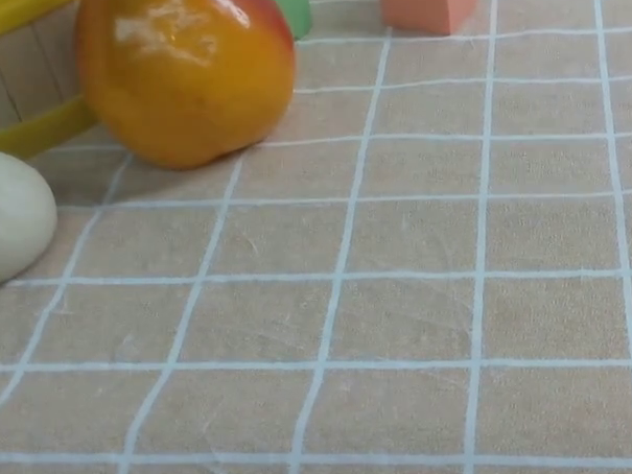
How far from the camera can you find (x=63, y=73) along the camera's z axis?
1.347ft

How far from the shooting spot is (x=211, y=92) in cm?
36.2

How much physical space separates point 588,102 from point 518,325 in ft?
0.420

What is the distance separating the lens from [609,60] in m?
0.403

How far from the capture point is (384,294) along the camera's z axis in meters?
0.320

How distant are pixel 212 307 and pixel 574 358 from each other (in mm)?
124

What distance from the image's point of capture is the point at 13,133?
411 mm

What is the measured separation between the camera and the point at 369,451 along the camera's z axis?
0.890ft

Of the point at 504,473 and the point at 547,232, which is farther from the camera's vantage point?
the point at 547,232

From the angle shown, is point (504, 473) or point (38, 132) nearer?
point (504, 473)

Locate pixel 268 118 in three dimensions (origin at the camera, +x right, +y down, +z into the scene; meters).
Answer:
(-0.018, -0.047, 0.384)

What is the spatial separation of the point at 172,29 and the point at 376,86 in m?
0.102

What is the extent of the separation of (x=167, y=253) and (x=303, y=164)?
0.067m

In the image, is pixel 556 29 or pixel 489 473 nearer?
pixel 489 473

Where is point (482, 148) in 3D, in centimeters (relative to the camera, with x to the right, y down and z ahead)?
(6.6, -3.5, 37.2)

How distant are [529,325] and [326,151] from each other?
0.420 ft

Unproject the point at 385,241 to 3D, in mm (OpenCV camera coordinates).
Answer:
(25, 2, 340)

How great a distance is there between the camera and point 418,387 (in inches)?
11.26

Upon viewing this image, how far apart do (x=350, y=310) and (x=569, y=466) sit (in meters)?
0.094

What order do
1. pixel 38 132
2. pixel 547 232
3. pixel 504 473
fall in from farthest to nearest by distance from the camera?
pixel 38 132 > pixel 547 232 > pixel 504 473

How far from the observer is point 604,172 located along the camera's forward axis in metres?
0.347

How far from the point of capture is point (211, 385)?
302 millimetres

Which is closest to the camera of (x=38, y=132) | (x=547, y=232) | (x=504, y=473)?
(x=504, y=473)
